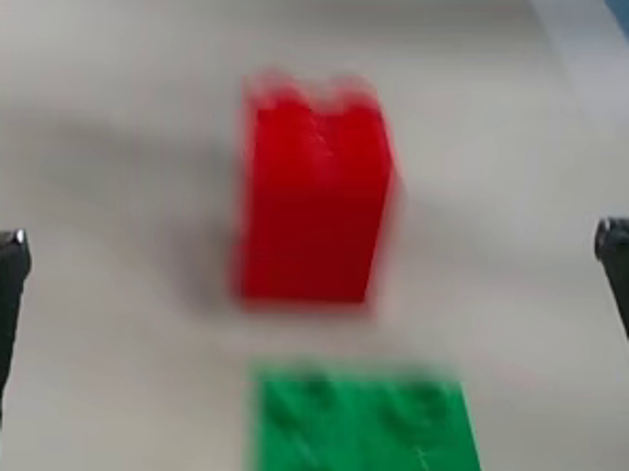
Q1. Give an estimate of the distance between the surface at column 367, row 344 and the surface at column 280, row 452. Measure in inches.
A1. 2.7 inches

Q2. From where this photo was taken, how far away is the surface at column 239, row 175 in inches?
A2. 8.9 inches

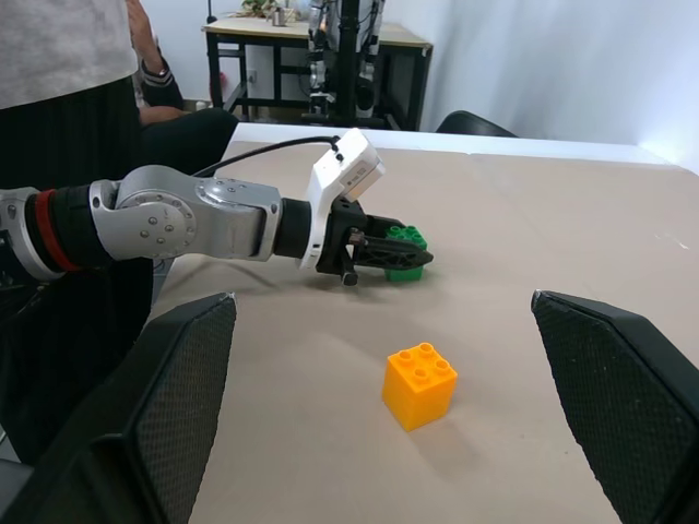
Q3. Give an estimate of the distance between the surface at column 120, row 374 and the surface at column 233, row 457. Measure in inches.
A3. 7.7 inches

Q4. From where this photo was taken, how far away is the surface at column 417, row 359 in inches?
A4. 10.2 inches

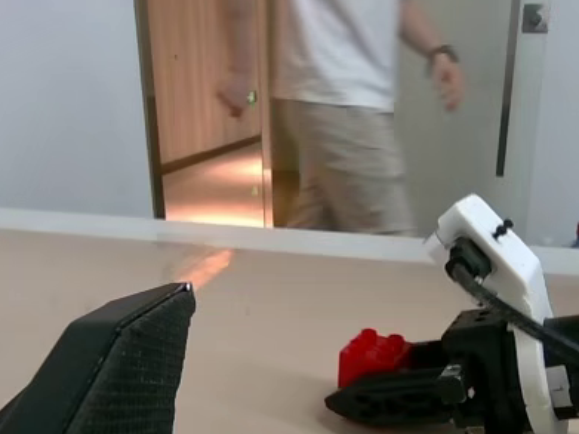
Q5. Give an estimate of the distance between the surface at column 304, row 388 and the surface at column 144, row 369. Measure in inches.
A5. 11.3 inches

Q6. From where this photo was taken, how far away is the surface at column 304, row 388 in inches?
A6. 13.8 inches

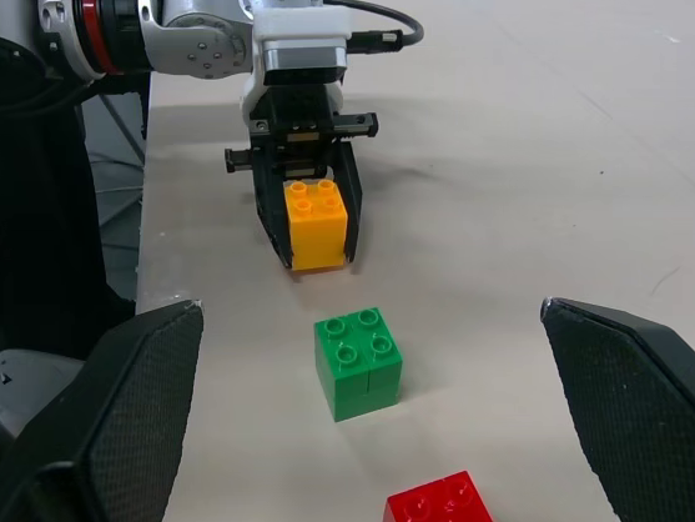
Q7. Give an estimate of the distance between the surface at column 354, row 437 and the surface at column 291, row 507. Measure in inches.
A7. 1.6 inches

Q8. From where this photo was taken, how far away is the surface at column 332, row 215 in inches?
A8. 10.1 inches

